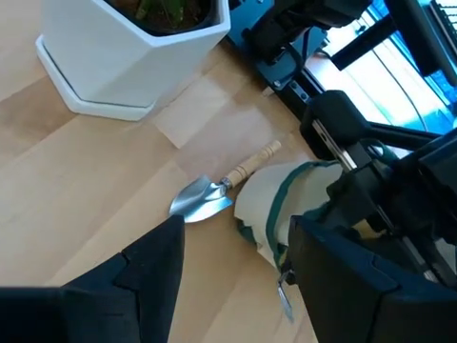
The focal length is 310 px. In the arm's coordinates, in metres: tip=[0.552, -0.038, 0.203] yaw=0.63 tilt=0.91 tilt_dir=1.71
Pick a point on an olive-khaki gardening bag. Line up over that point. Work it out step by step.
Olive-khaki gardening bag: pixel (275, 211)
Spot straight below the gripper: (101, 277)
Offset right in the image ~ 0.119 m
Offset up in the image ~ 0.052 m
Image right, in the arm's axes = (cos(yaw), sin(yaw)) = (cos(0.63), sin(0.63)) = (0.808, 0.589)
Image up, in the arm's axes = (-sin(yaw), cos(yaw)) = (-0.589, 0.808)
Move = offset right * image right + offset up * image up = 0.119 * (0.808, 0.589) + 0.052 * (-0.589, 0.808) = (0.066, 0.112) m
New position = tip + move = (0.552, -0.038) + (0.066, 0.112) = (0.618, 0.074) m
Distance to move = sqrt(0.066**2 + 0.112**2) = 0.130 m
Lined up before the move (within 0.02 m)? 0.130 >= 0.02, so no
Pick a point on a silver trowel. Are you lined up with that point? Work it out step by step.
Silver trowel: pixel (214, 193)
Spot straight below the gripper: (101, 277)
Offset right in the image ~ 0.106 m
Offset up in the image ~ 0.092 m
Image right, in the arm's axes = (cos(yaw), sin(yaw)) = (cos(0.63), sin(0.63)) = (0.808, 0.589)
Image up, in the arm's axes = (-sin(yaw), cos(yaw)) = (-0.589, 0.808)
Move = offset right * image right + offset up * image up = 0.106 * (0.808, 0.589) + 0.092 * (-0.589, 0.808) = (0.031, 0.137) m
New position = tip + move = (0.552, -0.038) + (0.031, 0.137) = (0.583, 0.099) m
Distance to move = sqrt(0.031**2 + 0.137**2) = 0.140 m
Lined up (within 0.02 m)? 0.140 >= 0.02, so no
